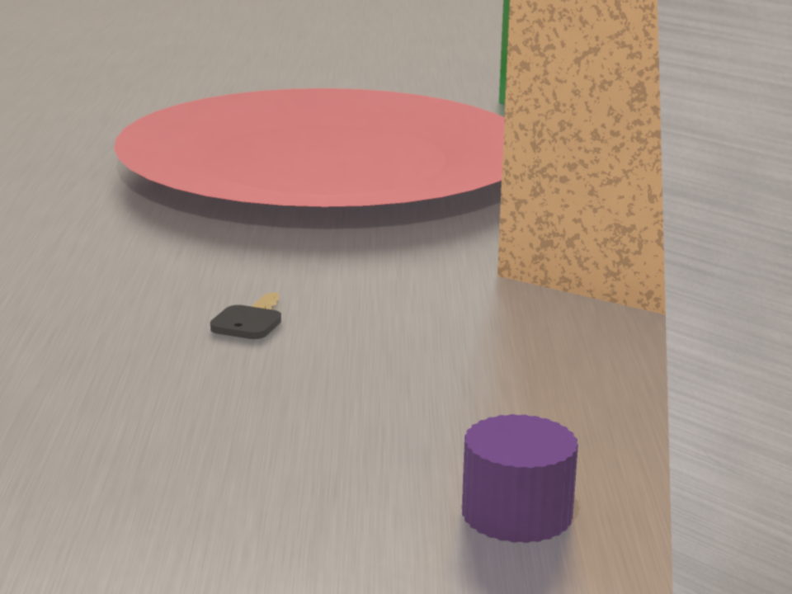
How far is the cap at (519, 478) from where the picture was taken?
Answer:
49.0 centimetres
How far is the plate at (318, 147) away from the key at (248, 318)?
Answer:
28.1 centimetres
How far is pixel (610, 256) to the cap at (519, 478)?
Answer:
23.0 centimetres
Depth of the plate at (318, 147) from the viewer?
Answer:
92.8 centimetres
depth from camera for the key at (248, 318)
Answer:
66.9 centimetres
